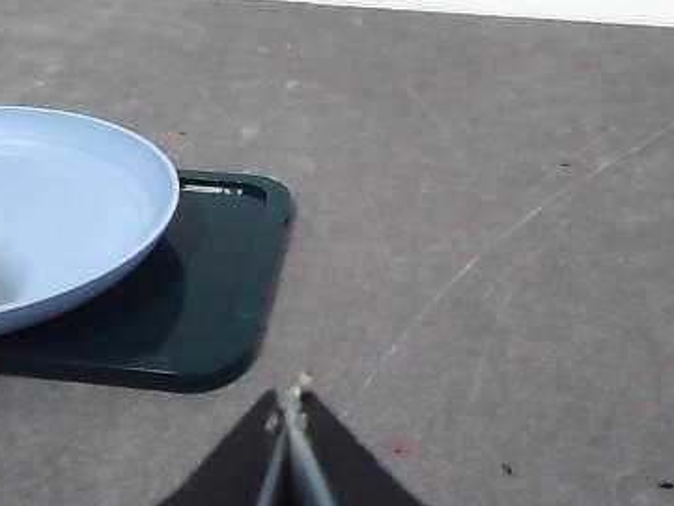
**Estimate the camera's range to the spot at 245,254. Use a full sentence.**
The depth of the spot at 245,254 is 39.0 centimetres.

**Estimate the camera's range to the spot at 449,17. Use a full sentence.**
The depth of the spot at 449,17 is 73.1 centimetres.

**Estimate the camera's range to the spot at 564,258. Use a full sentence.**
The depth of the spot at 564,258 is 41.2 centimetres.

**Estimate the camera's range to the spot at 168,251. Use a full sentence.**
The depth of the spot at 168,251 is 38.9 centimetres.

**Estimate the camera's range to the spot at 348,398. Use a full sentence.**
The depth of the spot at 348,398 is 32.0 centimetres.

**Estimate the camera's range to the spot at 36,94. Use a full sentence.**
The depth of the spot at 36,94 is 54.3 centimetres.

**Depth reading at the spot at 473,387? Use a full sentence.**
The distance from the camera to the spot at 473,387 is 33.0 centimetres.

